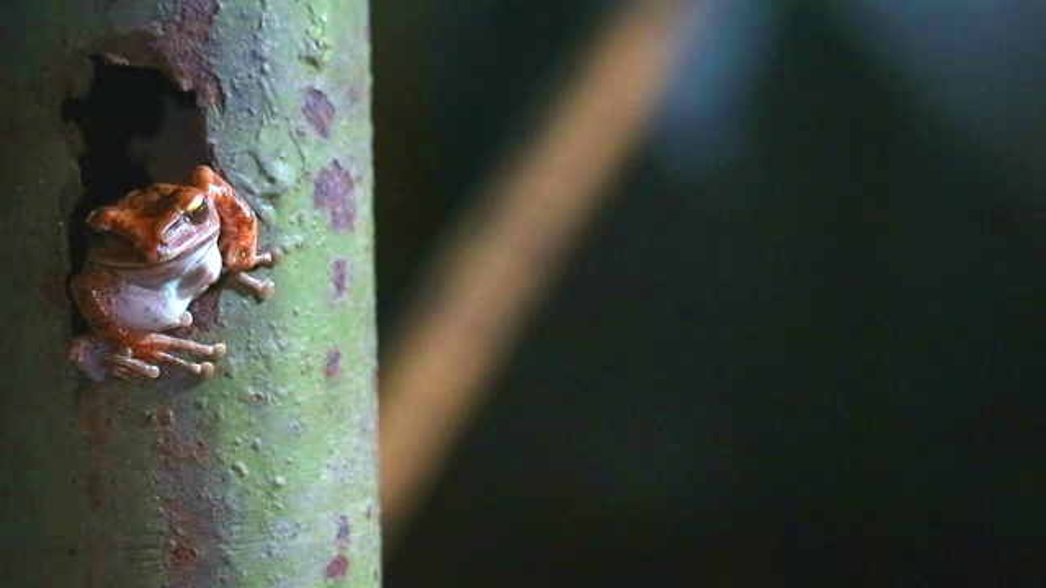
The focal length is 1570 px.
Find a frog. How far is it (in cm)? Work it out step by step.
Location: (160, 275)
Endpoints: (87, 376), (229, 185)
Size in pixels = √((229 − 87)² + (376 − 185)²) = 238 px
Actual size ≈ 3.8 cm
Depth = focal length × actual size ÷ size in pixels = 1570 × 3.8 ÷ 238 = 25.1 cm
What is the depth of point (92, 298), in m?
0.25
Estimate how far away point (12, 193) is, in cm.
25.6
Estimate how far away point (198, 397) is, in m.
0.26
